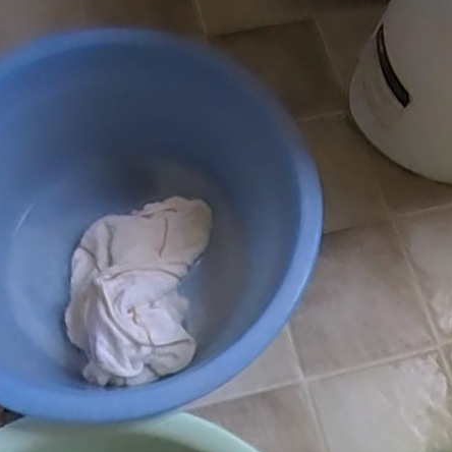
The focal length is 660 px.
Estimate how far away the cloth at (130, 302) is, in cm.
67.3
